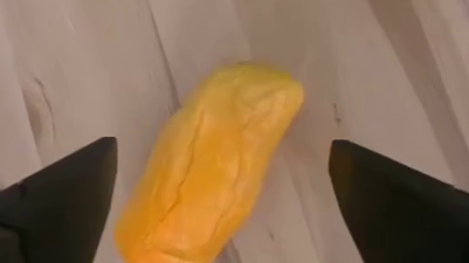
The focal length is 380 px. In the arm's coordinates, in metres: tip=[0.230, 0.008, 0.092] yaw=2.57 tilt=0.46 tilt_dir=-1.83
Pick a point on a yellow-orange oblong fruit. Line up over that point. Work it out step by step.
Yellow-orange oblong fruit: at (202, 166)
Spot straight below the gripper: (239, 138)
Gap right in the image ≈ -0.017 m
Gap up in the image ≈ -0.013 m
Image right, in the arm's axes = (cos(yaw), sin(yaw)) = (cos(2.57), sin(2.57)) = (-0.841, 0.541)
Image up, in the arm's axes = (-sin(yaw), cos(yaw)) = (-0.541, -0.841)
Move = gap right × image right + gap up × image up = -0.017 × (-0.841, 0.541) + (-0.013) × (-0.541, -0.841) = (0.021, 0.002) m
New position = tip + move = (0.230, 0.008) + (0.021, 0.002) = (0.251, 0.010) m
Distance to move = √(0.021² + 0.002²) = 0.021 m
Lined up before moving (within 0.02 m)? 0.021 ≥ 0.02, so no
